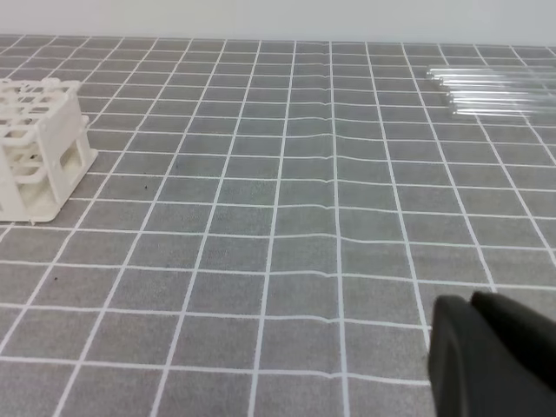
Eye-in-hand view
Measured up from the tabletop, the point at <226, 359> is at 0.000m.
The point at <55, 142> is 0.048m above the tabletop.
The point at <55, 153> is 0.042m above the tabletop.
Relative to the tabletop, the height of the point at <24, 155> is 0.050m.
